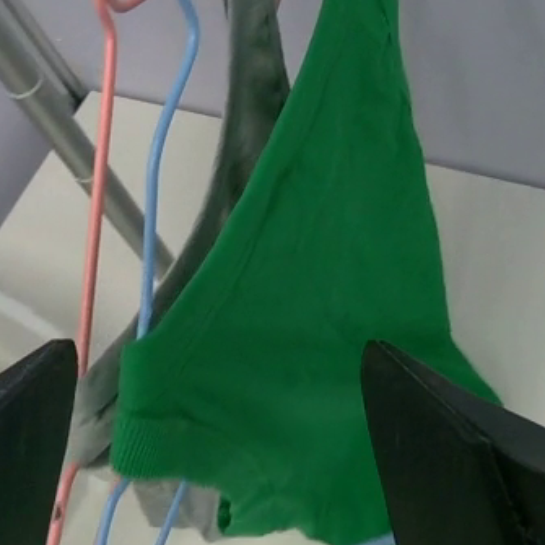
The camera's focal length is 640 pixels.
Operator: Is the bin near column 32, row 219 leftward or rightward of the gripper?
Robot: Bin not visible.
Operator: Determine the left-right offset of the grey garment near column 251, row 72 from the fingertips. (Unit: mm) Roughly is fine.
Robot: 16 to the right
